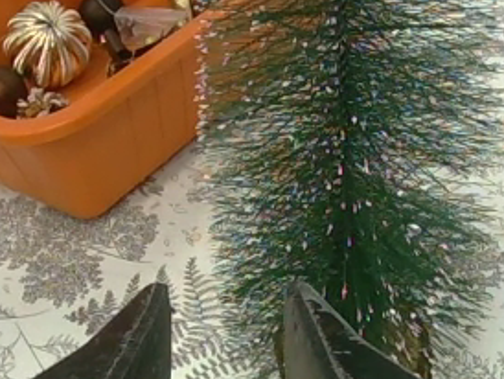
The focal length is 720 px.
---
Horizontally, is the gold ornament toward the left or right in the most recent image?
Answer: Left
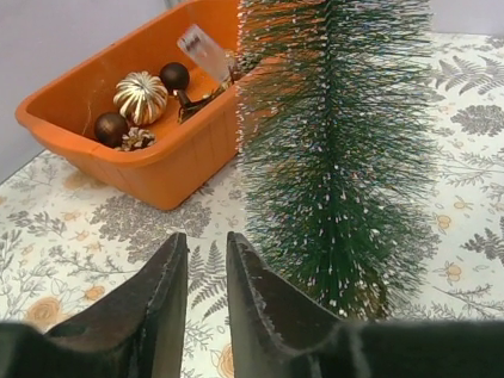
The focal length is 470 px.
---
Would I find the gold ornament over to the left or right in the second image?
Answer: Left
